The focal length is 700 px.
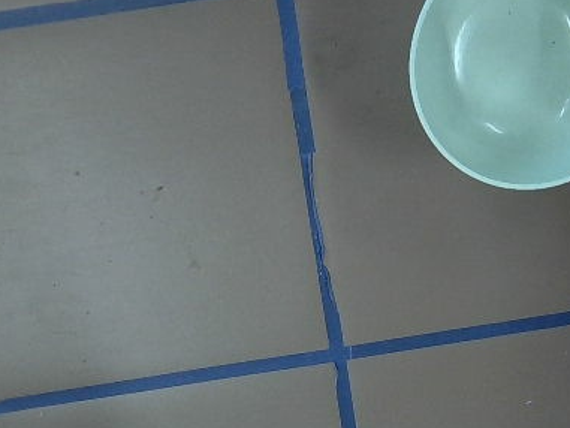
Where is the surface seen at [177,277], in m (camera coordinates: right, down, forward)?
(-0.069, 0.041, 0.456)

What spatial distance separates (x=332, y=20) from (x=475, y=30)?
84 millimetres

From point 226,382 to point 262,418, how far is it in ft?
0.12

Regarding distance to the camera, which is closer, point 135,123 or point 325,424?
point 135,123

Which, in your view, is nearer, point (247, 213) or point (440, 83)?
point (440, 83)

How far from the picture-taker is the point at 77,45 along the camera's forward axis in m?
0.42

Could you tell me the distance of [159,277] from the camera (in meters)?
0.46

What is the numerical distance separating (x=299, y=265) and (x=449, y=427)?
0.16m

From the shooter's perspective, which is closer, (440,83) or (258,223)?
(440,83)

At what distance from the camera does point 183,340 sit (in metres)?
0.47

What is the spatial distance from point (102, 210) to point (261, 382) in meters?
0.15

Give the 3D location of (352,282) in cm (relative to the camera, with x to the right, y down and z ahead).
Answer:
(4.4, 4.5, 45.3)

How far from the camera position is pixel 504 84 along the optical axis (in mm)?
413

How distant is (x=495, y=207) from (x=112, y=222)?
0.24 metres

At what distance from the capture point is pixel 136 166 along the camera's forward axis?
0.44 metres

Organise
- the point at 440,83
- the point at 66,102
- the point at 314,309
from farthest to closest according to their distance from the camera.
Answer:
the point at 314,309, the point at 66,102, the point at 440,83

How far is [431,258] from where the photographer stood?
0.45 metres

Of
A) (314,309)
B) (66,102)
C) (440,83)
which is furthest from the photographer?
(314,309)

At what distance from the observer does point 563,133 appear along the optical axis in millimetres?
400

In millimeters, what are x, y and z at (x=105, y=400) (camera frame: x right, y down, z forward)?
(-121, 126, 481)

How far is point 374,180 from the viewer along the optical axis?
1.429ft

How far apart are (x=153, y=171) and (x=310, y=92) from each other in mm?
108

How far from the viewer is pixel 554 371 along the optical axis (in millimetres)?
464
